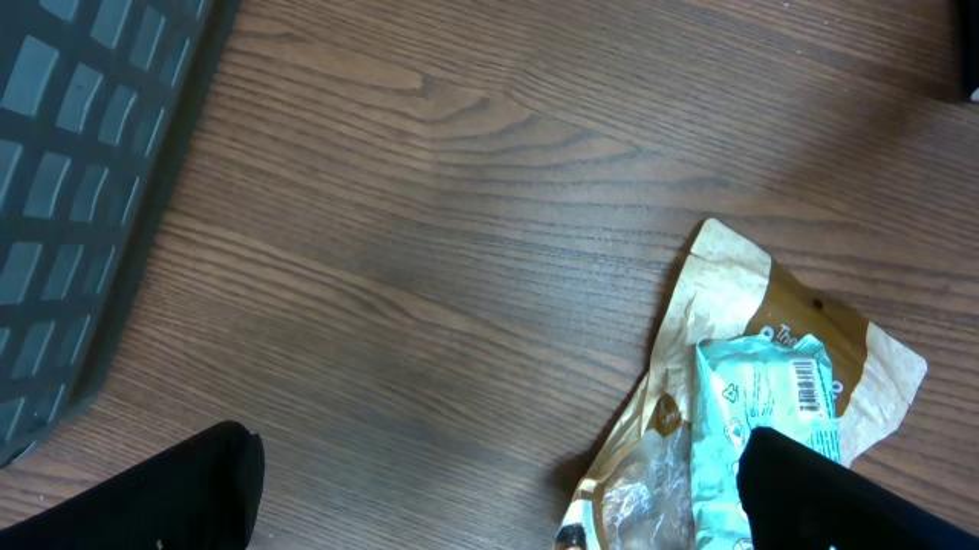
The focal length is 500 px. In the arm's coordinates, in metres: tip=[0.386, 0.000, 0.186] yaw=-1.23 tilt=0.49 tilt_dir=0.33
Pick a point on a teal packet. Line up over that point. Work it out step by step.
Teal packet: at (762, 381)
Where the gripper would land: (487, 345)
Gap right in the image: about 0.132 m
Gap up in the image: about -0.011 m
Image right, in the arm's axes = (cos(yaw), sin(yaw)) = (cos(-1.23), sin(-1.23)) = (0.334, -0.942)
Image up, in the arm's axes = (-sin(yaw), cos(yaw)) = (0.942, 0.334)
Move = gap right * image right + gap up * image up = 0.132 * (0.334, -0.942) + (-0.011) * (0.942, 0.334) = (0.034, -0.128) m
Target = tip + move = (0.386, 0.000) + (0.034, -0.128) = (0.420, -0.128) m
Distance to move = sqrt(0.034^2 + (-0.128)^2) = 0.132 m
Lined up to begin with (within 0.02 m)? 0.132 >= 0.02, so no
